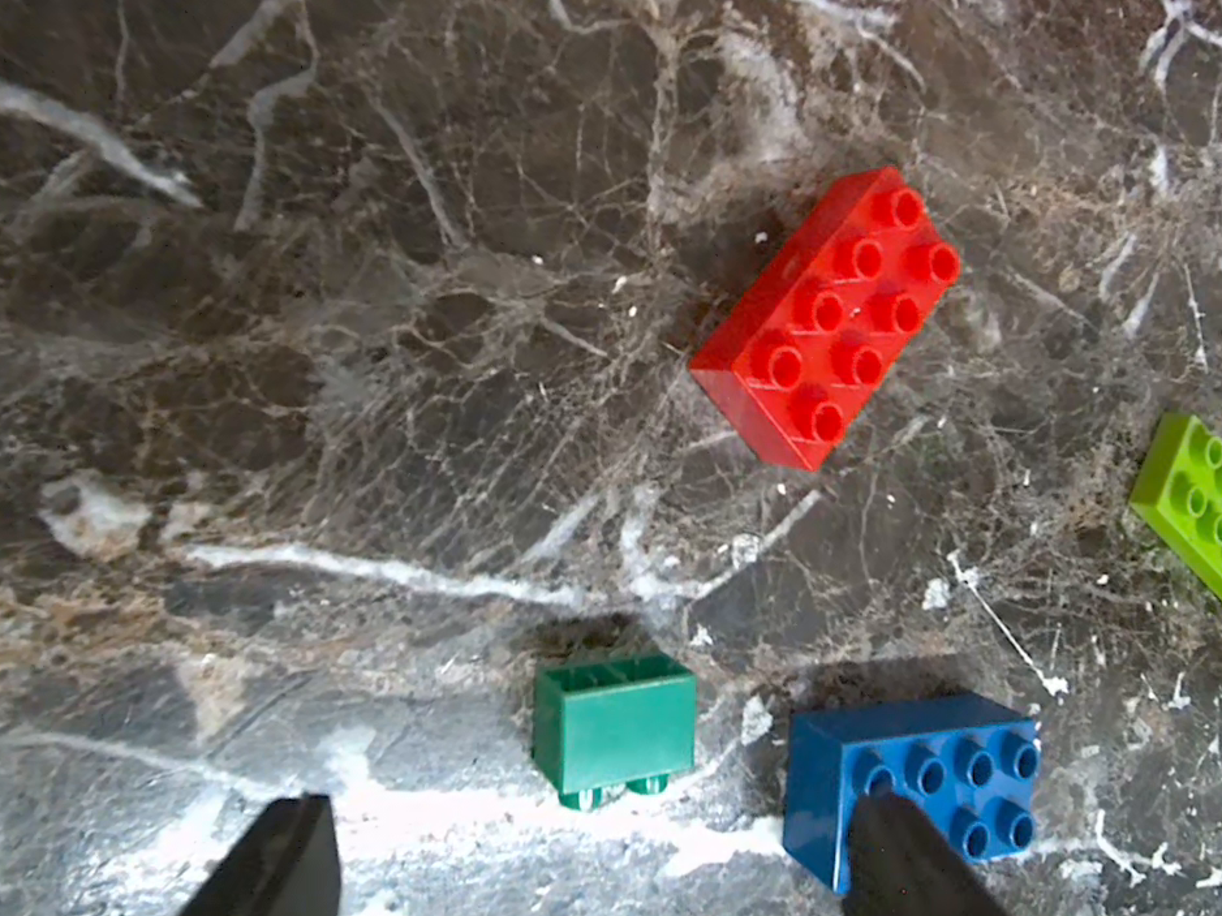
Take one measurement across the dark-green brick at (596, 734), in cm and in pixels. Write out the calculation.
Physical size ≈ 3.5 cm
Edge pixels: (531, 743), (695, 721)
Size in pixels = √((695 - 531)² + (743 - 721)²) = 165 px
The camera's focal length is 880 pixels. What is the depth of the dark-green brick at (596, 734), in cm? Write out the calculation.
Depth = focal length × physical size / size in pixels = 880 × 3.5 / 165 = 18.7 cm
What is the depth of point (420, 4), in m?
0.177
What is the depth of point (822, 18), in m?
0.220
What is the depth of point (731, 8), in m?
0.209
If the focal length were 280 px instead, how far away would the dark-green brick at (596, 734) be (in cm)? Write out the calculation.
Depth = focal length × physical size / size in pixels = 280 × 3.5 / 165 = 5.9 cm
